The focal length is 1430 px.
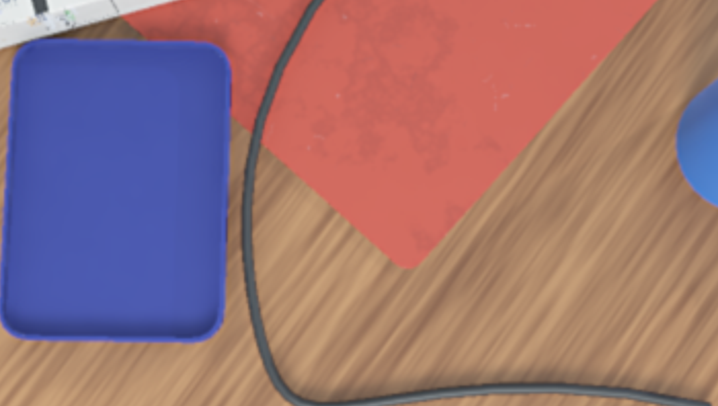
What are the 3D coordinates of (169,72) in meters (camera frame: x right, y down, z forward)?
(-0.105, -0.072, 0.785)

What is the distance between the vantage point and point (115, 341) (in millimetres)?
758

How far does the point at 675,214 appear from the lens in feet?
2.573

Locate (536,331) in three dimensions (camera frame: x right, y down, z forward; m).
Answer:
(0.096, 0.069, 0.775)

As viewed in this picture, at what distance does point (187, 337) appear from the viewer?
767 millimetres

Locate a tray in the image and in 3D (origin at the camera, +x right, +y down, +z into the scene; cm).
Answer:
(115,191), at (-13.2, -0.6, 77.6)

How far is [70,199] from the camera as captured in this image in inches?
30.52

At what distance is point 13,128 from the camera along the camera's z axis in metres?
0.773

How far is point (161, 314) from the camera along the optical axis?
2.521ft

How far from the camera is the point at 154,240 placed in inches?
30.44

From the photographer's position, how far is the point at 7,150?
769 mm
